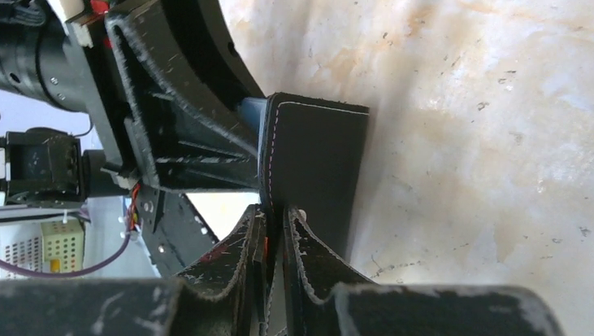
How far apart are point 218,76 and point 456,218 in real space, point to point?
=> around 5.2 inches
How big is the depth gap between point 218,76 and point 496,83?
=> around 1.8 inches
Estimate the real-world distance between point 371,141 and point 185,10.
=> around 4.4 inches
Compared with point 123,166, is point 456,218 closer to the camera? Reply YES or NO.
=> YES
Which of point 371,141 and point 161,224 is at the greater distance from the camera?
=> point 161,224
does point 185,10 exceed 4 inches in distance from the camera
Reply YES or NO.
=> YES
